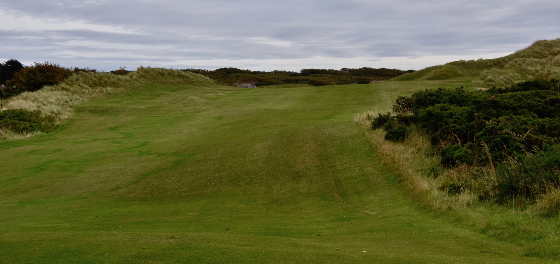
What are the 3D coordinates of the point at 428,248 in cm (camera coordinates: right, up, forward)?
(196, -154, 538)

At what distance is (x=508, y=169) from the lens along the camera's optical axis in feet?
25.1

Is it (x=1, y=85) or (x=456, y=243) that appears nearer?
(x=456, y=243)

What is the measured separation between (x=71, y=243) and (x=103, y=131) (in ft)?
52.6

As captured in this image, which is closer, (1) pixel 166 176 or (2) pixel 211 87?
(1) pixel 166 176

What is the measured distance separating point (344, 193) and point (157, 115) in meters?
17.0

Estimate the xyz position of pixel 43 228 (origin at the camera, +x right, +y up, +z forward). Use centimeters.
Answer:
(-393, -161, 675)

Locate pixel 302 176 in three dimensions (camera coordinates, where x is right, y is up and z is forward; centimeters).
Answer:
(56, -110, 1005)

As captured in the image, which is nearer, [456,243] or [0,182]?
[456,243]

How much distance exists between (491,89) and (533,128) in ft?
19.5

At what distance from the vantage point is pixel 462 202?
726 centimetres

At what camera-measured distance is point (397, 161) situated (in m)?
9.67

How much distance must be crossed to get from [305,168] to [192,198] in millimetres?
2951

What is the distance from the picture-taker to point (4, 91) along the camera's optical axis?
3994cm

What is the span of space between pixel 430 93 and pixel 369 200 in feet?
22.0

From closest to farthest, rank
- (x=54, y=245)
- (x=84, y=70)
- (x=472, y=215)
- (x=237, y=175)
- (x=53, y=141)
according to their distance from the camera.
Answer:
(x=54, y=245) < (x=472, y=215) < (x=237, y=175) < (x=53, y=141) < (x=84, y=70)

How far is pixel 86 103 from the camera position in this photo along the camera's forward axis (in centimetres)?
2652

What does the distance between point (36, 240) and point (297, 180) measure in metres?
5.87

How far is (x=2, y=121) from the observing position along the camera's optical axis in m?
19.2

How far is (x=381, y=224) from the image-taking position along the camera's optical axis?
22.9ft

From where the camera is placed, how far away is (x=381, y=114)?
13195 millimetres

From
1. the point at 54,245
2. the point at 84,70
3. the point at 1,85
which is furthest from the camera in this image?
the point at 1,85

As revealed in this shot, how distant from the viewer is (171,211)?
8.22 metres
